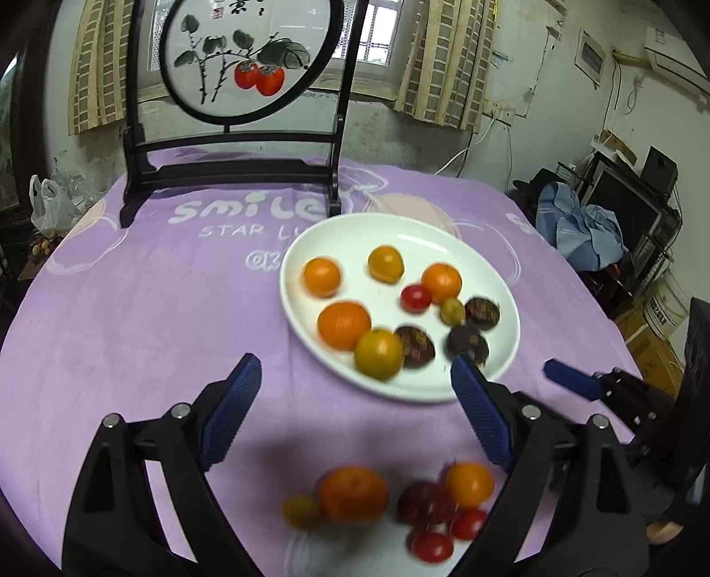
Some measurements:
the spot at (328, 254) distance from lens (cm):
30
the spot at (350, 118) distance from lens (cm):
89
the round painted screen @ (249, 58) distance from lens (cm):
25
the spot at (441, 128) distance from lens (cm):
95
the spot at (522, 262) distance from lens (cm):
38
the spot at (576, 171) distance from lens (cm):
98
